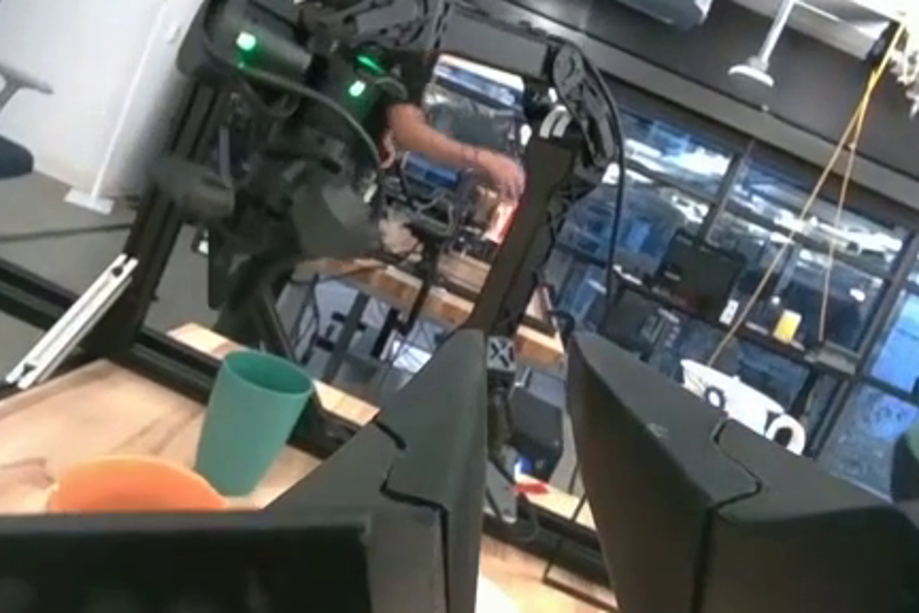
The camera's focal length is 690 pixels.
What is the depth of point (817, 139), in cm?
438.8
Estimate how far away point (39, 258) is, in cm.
300.2
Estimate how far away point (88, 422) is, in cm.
57.7
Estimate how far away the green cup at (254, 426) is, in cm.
55.2
